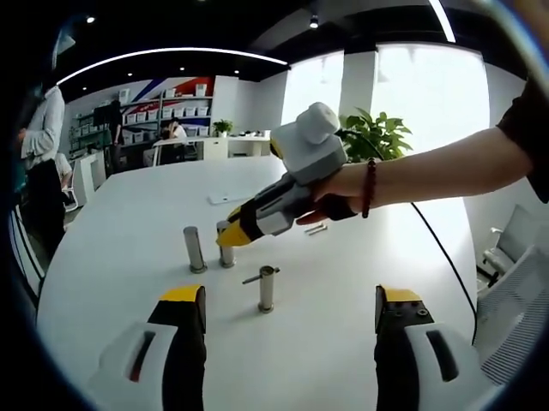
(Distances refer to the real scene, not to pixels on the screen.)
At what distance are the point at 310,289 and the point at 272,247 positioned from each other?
0.105 meters

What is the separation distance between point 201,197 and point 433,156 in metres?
0.500

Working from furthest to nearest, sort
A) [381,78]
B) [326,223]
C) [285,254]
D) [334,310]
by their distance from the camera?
[381,78], [326,223], [285,254], [334,310]

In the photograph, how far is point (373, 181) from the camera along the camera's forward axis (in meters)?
0.181

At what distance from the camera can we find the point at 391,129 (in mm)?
685

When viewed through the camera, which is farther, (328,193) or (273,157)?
(273,157)

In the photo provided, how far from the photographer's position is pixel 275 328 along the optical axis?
16.4 centimetres

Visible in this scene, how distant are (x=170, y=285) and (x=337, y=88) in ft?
12.260

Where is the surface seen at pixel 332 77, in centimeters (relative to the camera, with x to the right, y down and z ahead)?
(91.4, -260.9, 284.1)

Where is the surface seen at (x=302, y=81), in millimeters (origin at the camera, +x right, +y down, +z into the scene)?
(376, -2985, 3510)

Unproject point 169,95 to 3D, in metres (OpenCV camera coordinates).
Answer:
(-3.263, -3.160, 3.544)

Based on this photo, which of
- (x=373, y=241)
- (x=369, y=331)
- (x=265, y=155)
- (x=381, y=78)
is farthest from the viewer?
(x=265, y=155)

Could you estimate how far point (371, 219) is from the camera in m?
0.441

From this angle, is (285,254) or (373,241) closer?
(285,254)

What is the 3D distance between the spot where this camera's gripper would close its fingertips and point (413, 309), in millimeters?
80

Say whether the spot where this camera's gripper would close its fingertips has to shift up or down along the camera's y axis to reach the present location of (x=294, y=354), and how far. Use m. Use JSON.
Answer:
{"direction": "down", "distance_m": 0.085}

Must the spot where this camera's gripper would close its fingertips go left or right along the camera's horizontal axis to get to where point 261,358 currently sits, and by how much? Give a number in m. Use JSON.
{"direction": "left", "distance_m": 0.028}

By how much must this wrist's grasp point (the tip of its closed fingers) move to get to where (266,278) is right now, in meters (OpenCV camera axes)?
(-0.022, 0.007, 0.044)

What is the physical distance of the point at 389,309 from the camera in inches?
2.89

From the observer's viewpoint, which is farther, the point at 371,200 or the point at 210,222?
the point at 210,222

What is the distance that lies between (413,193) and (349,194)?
0.077m

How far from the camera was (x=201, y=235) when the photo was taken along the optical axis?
11.92 inches

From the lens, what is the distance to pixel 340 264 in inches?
10.82

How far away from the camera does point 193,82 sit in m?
3.903

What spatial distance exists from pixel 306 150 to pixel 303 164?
0.015 metres

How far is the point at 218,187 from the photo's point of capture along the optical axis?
533mm

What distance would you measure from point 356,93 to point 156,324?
128.00 inches
